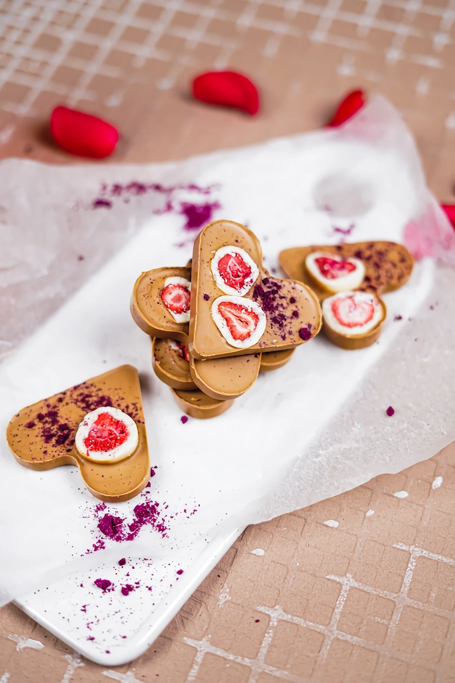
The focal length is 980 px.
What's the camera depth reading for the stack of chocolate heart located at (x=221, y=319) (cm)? 44 cm
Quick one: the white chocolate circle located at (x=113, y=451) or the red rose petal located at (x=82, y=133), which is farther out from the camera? the red rose petal
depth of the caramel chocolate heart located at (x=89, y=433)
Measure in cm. 44 cm
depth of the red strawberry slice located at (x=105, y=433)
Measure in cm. 44 cm
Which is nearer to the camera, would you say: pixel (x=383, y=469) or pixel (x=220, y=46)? pixel (x=383, y=469)
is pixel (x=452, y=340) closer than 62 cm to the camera yes
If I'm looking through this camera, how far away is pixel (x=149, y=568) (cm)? 43 cm
